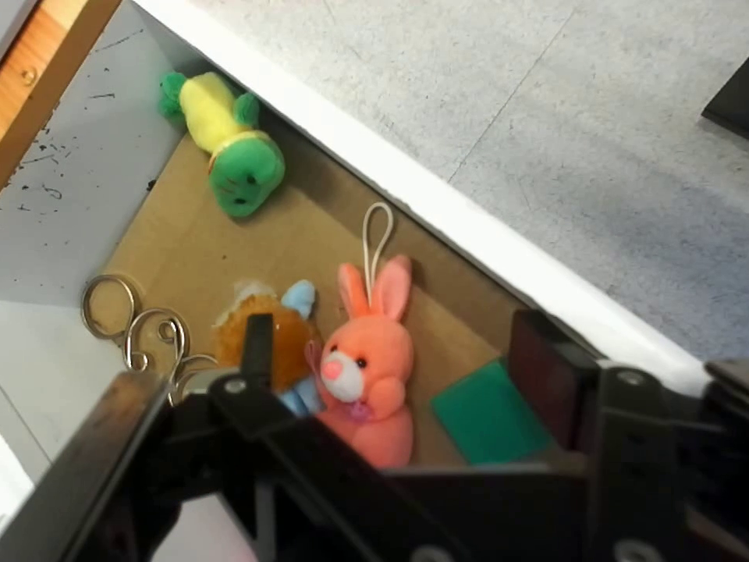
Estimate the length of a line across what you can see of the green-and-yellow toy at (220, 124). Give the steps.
Physical span ~ 5.8 cm
Endpoints: (191, 78), (266, 197)
Span in the image = sqrt((266 - 191)**2 + (197 - 78)**2) = 141 px
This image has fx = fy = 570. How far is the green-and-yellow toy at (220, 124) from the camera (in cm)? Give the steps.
Depth = focal length * physical span / span in the image = 570 * 5.8 / 141 = 23.4 cm
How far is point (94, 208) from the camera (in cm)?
26.9
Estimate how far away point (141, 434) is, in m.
0.101
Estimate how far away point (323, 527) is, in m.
0.080
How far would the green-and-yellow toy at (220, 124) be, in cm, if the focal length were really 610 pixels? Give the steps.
Depth = focal length * physical span / span in the image = 610 * 5.8 / 141 = 25.1 cm
